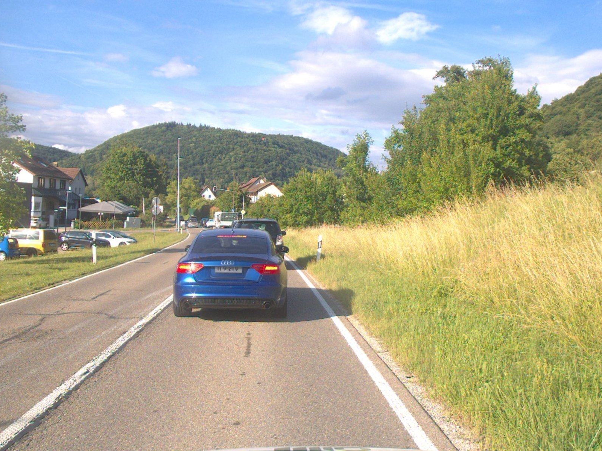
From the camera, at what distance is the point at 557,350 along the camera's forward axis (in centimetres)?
639

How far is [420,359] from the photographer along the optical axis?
664 centimetres

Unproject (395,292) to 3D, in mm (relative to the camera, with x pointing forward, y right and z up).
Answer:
(11790, 1829, -1231)

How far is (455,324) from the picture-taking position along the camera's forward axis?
790 cm

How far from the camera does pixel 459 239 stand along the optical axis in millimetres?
15344

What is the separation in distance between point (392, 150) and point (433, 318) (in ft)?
94.5

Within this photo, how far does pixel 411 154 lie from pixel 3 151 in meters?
17.8

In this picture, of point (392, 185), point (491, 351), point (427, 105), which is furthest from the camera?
point (427, 105)

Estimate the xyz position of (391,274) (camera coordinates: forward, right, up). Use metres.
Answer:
(14.59, 2.17, -1.12)

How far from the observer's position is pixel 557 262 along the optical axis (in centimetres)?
801

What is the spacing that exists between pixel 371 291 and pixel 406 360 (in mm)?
4842

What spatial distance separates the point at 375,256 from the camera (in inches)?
731

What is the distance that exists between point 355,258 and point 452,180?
556cm

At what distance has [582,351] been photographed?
20.9 ft

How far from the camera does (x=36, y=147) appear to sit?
24.4 meters

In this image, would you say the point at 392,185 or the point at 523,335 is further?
the point at 392,185

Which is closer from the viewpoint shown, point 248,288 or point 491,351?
point 491,351

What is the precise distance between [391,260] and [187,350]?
10.5 m

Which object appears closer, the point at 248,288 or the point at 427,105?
the point at 248,288

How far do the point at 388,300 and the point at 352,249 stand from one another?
480 inches

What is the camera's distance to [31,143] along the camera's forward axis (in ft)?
79.5

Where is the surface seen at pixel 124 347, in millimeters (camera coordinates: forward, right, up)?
(7314, -2133, -1407)

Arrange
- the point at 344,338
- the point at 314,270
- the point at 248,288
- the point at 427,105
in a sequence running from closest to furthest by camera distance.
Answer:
the point at 344,338, the point at 248,288, the point at 314,270, the point at 427,105
